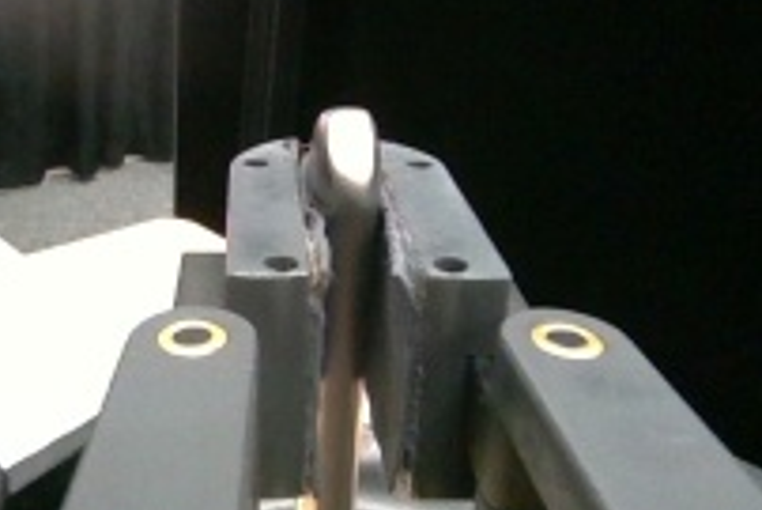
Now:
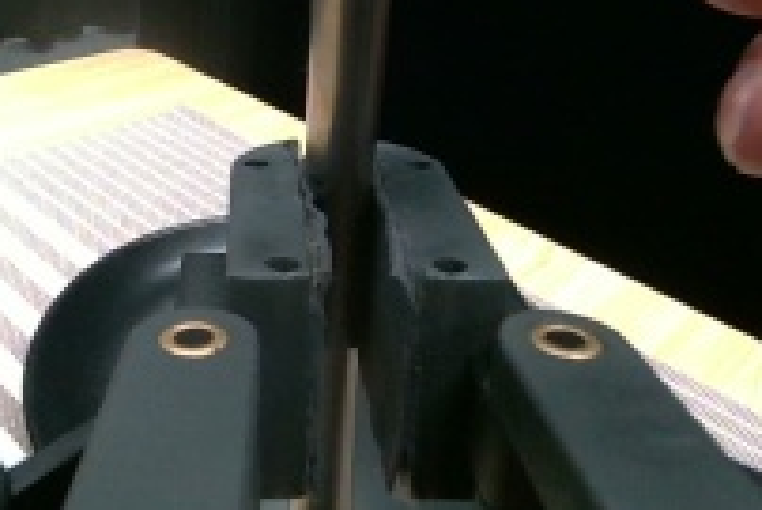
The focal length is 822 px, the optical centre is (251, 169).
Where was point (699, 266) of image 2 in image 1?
[758, 412]
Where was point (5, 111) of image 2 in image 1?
[42, 291]
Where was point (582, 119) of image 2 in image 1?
[624, 257]
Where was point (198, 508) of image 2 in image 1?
on the gripper
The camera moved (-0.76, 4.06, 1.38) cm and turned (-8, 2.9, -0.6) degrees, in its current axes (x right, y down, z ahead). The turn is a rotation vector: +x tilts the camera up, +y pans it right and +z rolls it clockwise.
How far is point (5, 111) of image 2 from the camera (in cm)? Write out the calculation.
Match in image 1: (42, 291)
Lens distortion: small
Corrected for the turn = (42, 291) rotated by (8, -2.9, 0.6) degrees = (-1, 174)
Disparity in y = 174 − 111 = 63 px
Pixels from centre = 174 − 169 = 5 px
Depth = (focal length × move down − pixels from centre × move ahead) / disparity = (822 × 4.06 − 5 × 1.38) / 63 = (3337.32 − 6.9) / 63 = 3330.42 / 63 = 52.9 cm
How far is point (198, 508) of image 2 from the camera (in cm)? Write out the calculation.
Match in image 1: it moves with the camera, so can't triangulate
Depth ≈ 4.6 cm
